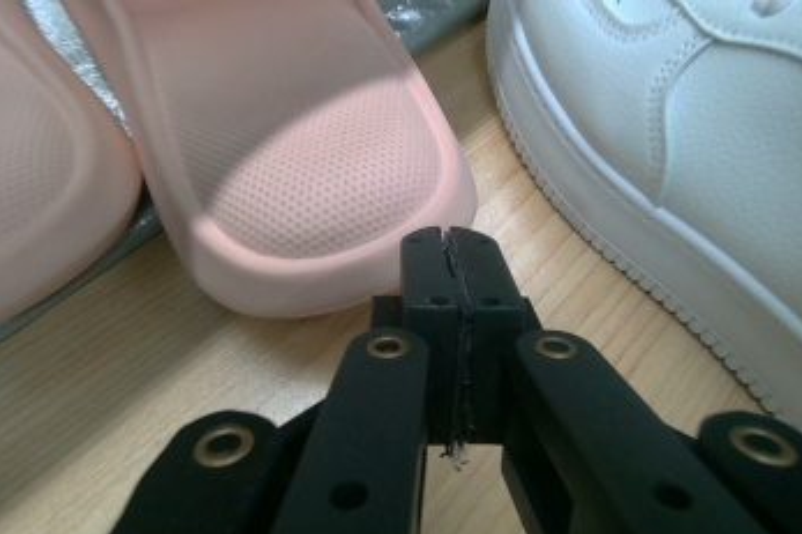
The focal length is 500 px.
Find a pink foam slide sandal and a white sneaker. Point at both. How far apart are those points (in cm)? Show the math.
Pink foam slide sandal: pixel (303, 165), depth ≈ 12.8 cm
White sneaker: pixel (701, 114), depth ≈ 13.5 cm
Difference in the image plane ≈ 10.8 cm
Depth difference = 13.5 - 12.8 = 0.7 cm
Distance = √(difference in the image plane² + depth difference²) = √(10.8² + 0.7²) = 10.8 cm
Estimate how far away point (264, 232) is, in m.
0.121
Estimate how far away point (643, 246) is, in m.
0.159
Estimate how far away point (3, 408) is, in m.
0.141
